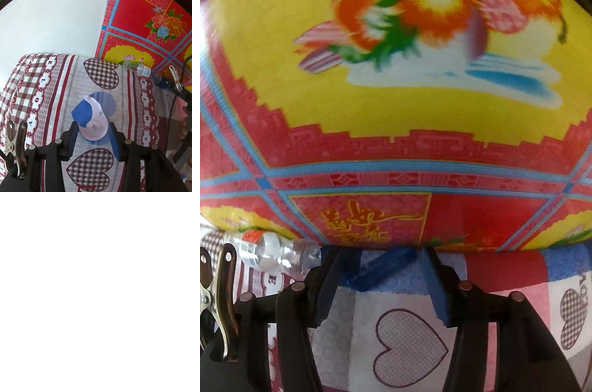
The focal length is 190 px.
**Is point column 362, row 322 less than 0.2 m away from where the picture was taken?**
Yes

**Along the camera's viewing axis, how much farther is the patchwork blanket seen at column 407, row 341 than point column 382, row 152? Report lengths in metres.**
About 0.03 m

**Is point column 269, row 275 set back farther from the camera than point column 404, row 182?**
Yes

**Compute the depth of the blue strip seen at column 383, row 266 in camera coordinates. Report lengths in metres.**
About 0.12 m

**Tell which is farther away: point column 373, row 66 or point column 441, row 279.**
Point column 441, row 279

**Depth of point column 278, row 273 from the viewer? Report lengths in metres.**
About 0.12 m

